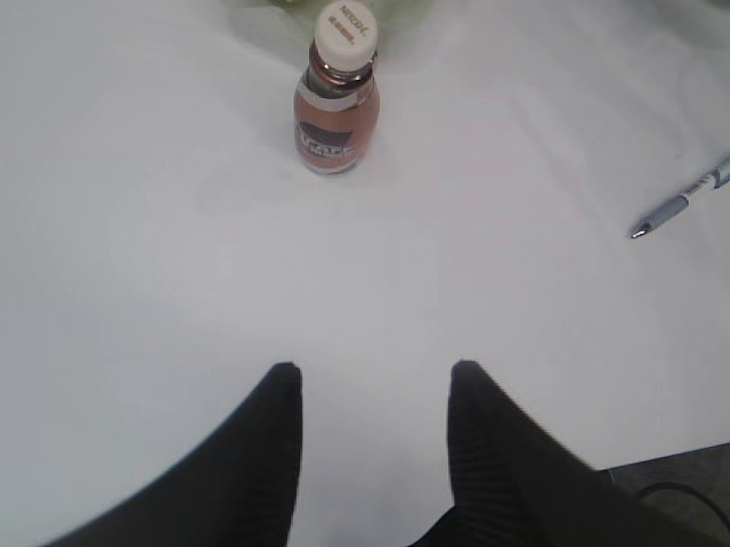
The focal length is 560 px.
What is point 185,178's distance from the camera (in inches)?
16.90

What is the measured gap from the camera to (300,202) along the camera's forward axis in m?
0.436

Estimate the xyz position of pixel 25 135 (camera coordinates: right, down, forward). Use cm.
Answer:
(-25.3, -9.0, 42.2)

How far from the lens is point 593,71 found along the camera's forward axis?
48.0 cm

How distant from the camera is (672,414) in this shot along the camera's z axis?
0.443 metres

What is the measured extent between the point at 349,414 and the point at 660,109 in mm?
363

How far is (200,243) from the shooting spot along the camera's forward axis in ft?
1.389

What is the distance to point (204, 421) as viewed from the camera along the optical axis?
405mm

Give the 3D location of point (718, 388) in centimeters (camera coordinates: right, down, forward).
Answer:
(28.0, 10.5, 45.0)

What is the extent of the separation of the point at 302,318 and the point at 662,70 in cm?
37.2

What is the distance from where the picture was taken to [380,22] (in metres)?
0.463

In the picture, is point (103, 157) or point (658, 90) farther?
point (658, 90)

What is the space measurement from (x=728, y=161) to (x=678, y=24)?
128mm

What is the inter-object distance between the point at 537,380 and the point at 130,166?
351 mm

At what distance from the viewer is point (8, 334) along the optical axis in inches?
15.73

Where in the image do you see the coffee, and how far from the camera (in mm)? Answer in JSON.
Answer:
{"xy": [338, 97], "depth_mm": 325}

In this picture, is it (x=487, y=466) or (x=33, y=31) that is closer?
(x=487, y=466)

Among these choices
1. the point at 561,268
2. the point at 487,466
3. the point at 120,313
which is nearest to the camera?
the point at 487,466
